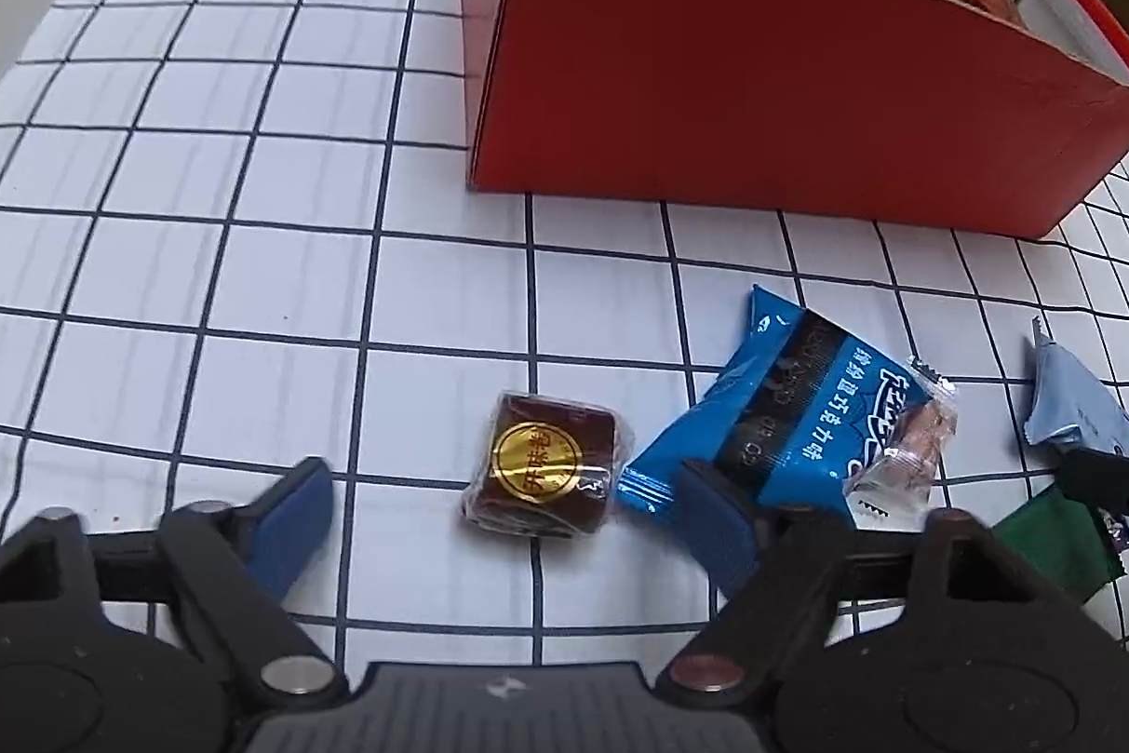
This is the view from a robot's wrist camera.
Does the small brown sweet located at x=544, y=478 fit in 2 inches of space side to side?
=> yes
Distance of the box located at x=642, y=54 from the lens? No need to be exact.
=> 17 centimeters
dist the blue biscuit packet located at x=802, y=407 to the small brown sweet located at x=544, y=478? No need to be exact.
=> 7 centimeters
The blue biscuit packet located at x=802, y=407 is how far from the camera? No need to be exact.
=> 17 centimeters
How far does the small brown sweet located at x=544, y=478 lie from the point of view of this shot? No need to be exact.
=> 15 centimeters
